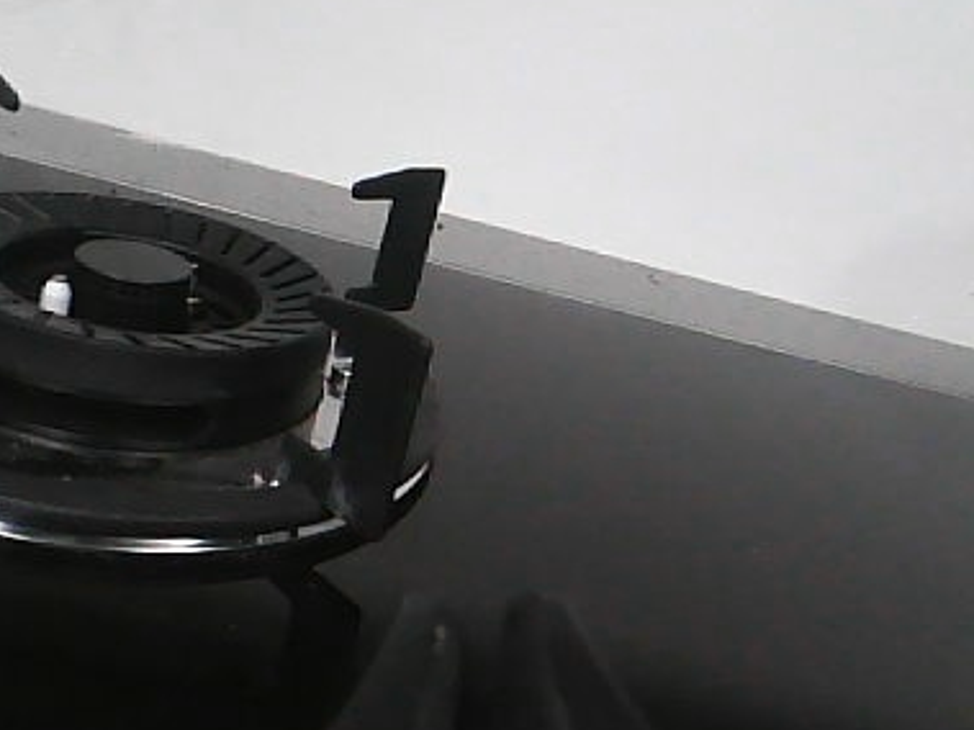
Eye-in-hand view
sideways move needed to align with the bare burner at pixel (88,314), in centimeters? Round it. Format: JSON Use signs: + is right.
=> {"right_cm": -10}
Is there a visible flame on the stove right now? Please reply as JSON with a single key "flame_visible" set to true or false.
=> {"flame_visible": false}
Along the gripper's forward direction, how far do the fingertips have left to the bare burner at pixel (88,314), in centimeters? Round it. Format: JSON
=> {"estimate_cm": 21}
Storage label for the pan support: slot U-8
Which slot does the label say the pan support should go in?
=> Slot U-8
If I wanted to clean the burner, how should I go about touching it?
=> Make sure it's off and cool first.
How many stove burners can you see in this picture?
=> There is one burner in view.
